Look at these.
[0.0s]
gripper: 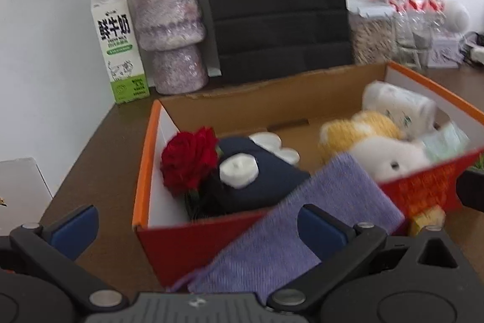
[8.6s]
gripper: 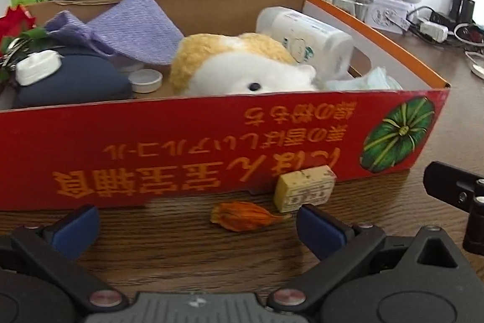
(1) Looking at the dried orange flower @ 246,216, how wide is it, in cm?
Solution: The width across the dried orange flower @ 246,216 works out to 1.5 cm.
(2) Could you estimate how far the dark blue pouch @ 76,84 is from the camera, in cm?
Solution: The dark blue pouch @ 76,84 sits 16.1 cm from the camera.
